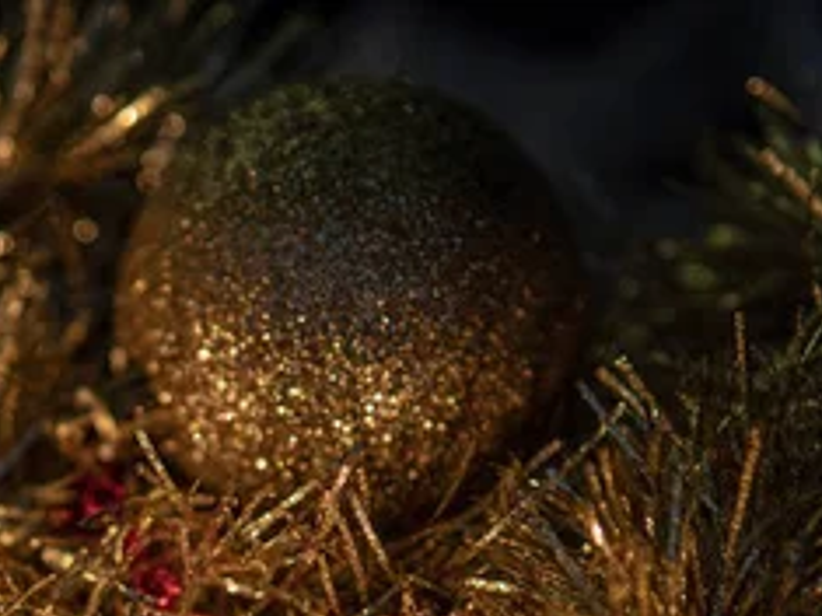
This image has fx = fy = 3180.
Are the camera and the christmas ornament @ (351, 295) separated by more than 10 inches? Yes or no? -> Yes
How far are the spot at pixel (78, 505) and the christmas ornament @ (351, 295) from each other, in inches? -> 2.9
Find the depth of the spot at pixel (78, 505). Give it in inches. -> 21.1
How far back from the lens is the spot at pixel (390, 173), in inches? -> 19.2
